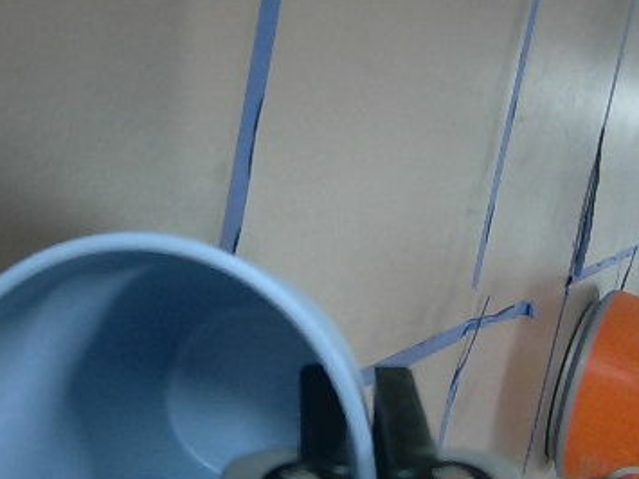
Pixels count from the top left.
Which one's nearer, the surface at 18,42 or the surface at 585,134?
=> The surface at 18,42.
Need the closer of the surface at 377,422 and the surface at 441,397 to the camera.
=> The surface at 377,422.
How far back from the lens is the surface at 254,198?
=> 25.8cm.
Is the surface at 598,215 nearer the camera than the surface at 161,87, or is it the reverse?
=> The surface at 161,87.
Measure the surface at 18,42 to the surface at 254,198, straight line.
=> 10.3cm.
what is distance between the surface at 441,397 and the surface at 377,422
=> 33.7cm.
